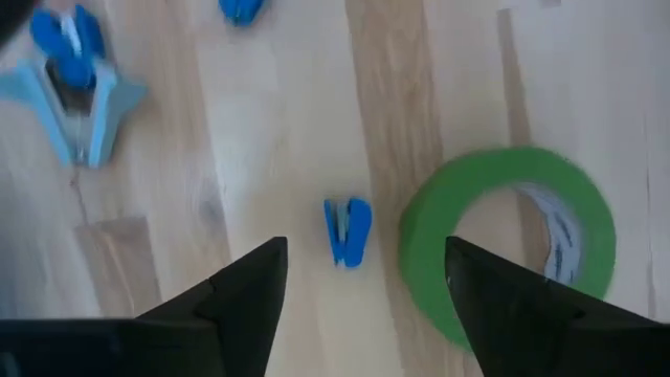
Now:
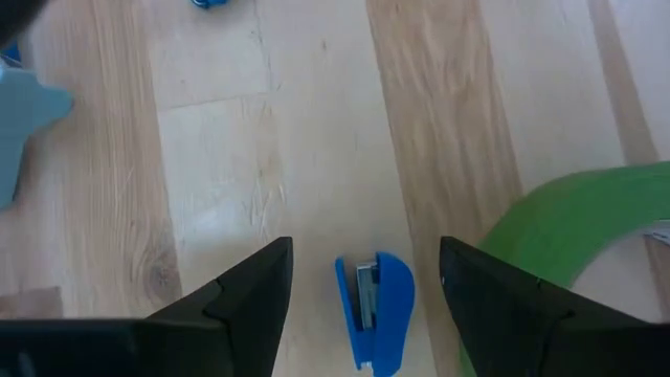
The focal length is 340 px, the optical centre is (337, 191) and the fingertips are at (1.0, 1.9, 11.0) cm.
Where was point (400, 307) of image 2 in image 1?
[362, 228]
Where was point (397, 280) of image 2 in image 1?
[361, 213]
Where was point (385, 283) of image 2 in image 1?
[354, 215]
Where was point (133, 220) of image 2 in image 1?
[191, 173]
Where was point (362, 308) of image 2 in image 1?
[340, 228]
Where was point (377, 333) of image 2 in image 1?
[348, 243]
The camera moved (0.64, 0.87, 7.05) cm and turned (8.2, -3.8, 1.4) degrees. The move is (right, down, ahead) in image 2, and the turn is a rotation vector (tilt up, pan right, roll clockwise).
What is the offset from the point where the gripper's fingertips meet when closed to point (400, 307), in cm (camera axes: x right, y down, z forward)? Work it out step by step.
Same point in image 1: (362, 228)
Lens distortion: small
Without the rotation = (362, 228) rotated by (-8.2, 3.8, -1.4) degrees = (387, 278)
Parallax in y = 278 - 307 = -29 px
Pixels from centre = 278 - 191 = 87 px
Depth = (focal length × move down - pixels from centre × move ahead) / parallax = (340 × 0.87 - 87 × 7.05) / (-29) = (295.8 - 613.35) / (-29) = -317.55 / (-29) = 11.0 cm
Right of the camera = (x - centre x) × depth / focal length = (400 - 337) × 11.0 / 340 = 2.0 cm
Down from the camera = (y - centre y) × depth / focal length = (307 - 191) × 11.0 / 340 = 3.8 cm
Offset = (right, down, depth) - fingertips = (2.0, 3.8, 11.0) - (1.0, 1.9, 11.0) = (1.0, 1.9, 0.0) cm
Between the fingers? maybe
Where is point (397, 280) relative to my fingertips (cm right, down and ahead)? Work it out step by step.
Same point in image 1: (361, 213)
Lens distortion: small
Without the rotation = (361, 213) rotated by (-8.2, 3.8, -1.4) degrees = (386, 262)
Parallax in y = 262 - 280 = -18 px
Pixels from centre = 262 - 191 = 71 px
Depth = (focal length × move down - pixels from centre × move ahead) / parallax = (340 × 0.87 - 71 × 7.05) / (-18) = (295.8 - 500.55) / (-18) = -204.75 / (-18) = 11.4 cm
Right of the camera = (x - centre x) × depth / focal length = (397 - 337) × 11.4 / 340 = 2.0 cm
Down from the camera = (y - centre y) × depth / focal length = (280 - 191) × 11.4 / 340 = 3.0 cm
Offset = (right, down, depth) - fingertips = (2.0, 3.0, 11.4) - (1.0, 1.9, 11.0) = (1.0, 1.1, 0.4) cm
Between the fingers? maybe
